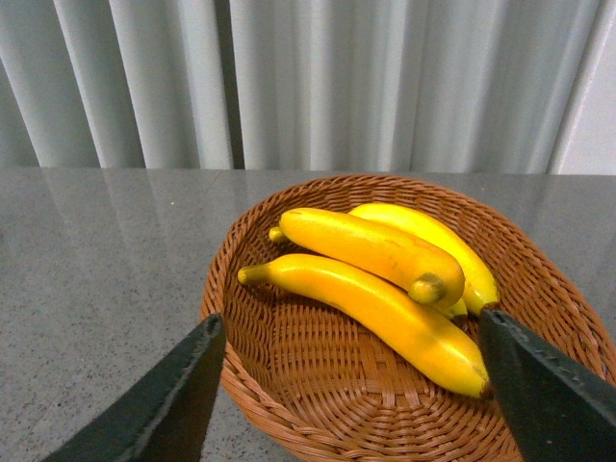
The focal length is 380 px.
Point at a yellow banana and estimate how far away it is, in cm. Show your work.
Position in the image: (375, 247)
Edge pixels: (364, 269), (385, 226)
Size in the image = √((385 - 364)² + (269 - 226)²) = 48 px
Physical size ≈ 3.9 cm
Depth = focal length · physical size / size in the image = 380 · 3.9 / 48 = 30.9 cm
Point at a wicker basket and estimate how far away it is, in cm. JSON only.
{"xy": [309, 375], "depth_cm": 26.5}
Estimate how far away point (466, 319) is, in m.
0.292
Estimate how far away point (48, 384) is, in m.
0.271
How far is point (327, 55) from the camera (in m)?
0.562
